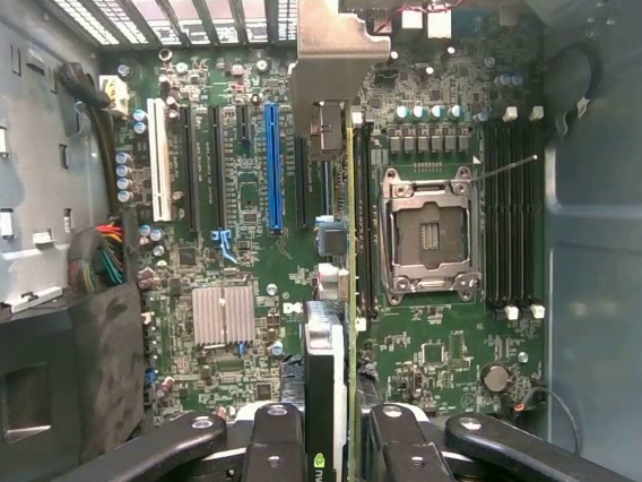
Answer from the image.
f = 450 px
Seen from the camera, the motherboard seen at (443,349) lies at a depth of 13.8 in.
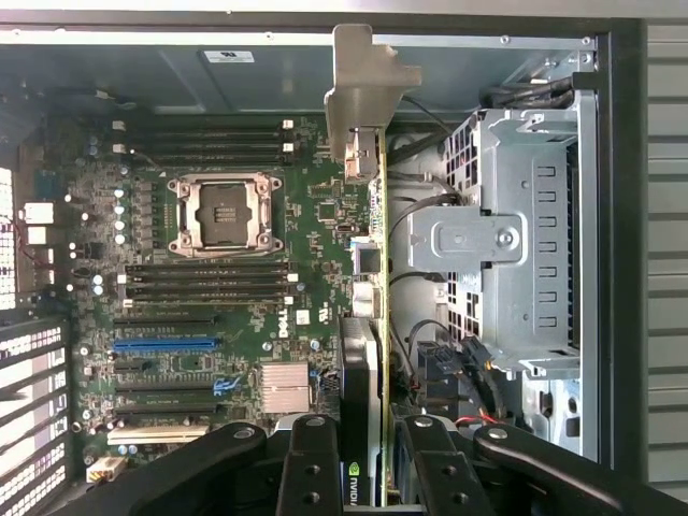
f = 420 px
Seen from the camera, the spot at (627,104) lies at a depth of 9.8 in.
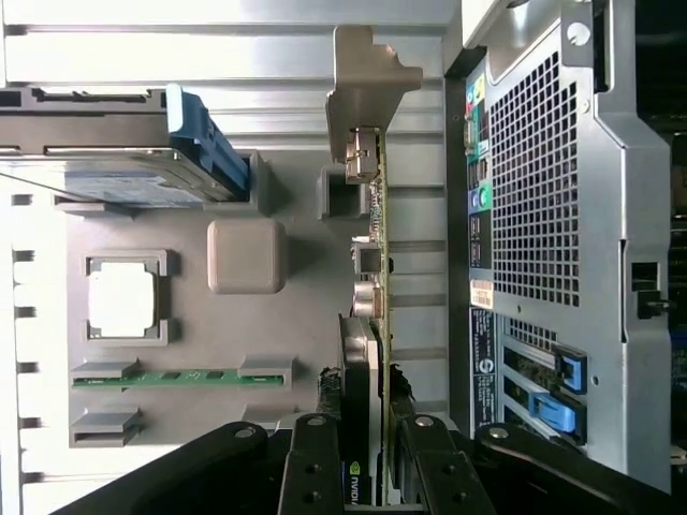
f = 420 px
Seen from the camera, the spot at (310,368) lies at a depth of 11.9 in.
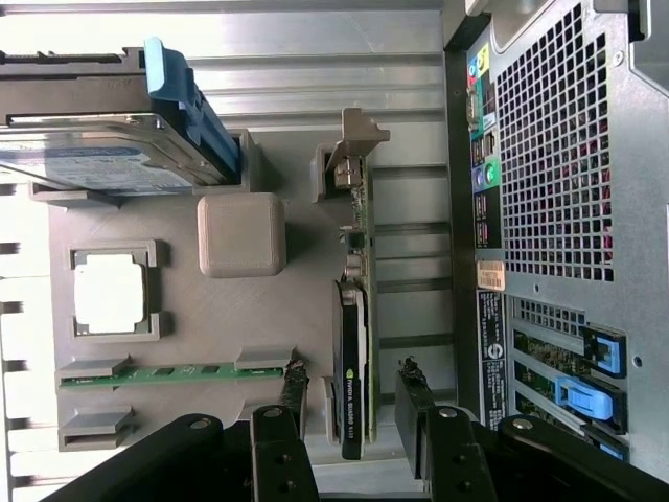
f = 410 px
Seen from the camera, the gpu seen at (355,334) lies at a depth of 8.1 in.
